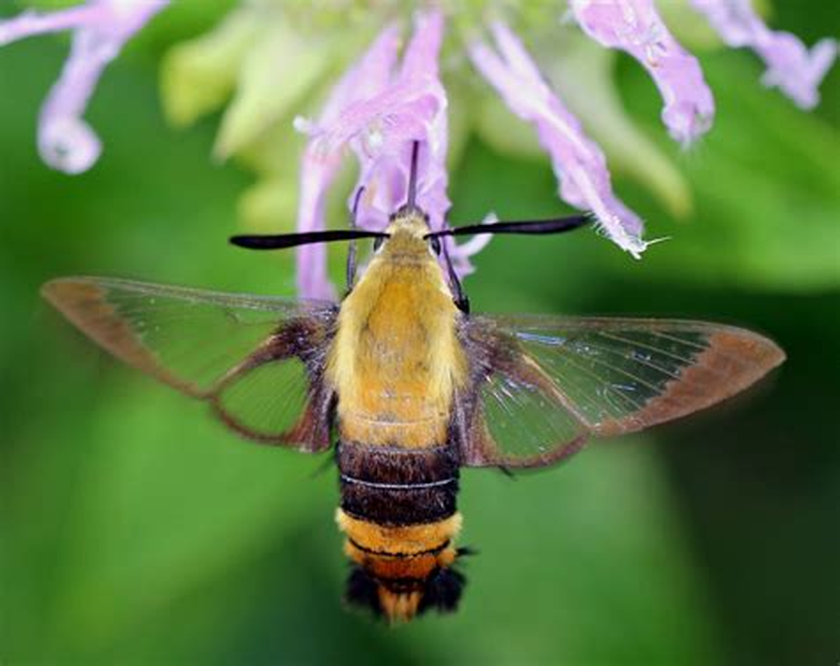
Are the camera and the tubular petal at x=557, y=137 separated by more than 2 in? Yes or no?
yes
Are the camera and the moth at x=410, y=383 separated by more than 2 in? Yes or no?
yes
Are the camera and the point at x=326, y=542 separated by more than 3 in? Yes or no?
yes
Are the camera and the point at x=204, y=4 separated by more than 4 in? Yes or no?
yes
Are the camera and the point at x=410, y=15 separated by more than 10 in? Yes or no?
no
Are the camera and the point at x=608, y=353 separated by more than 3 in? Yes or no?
yes
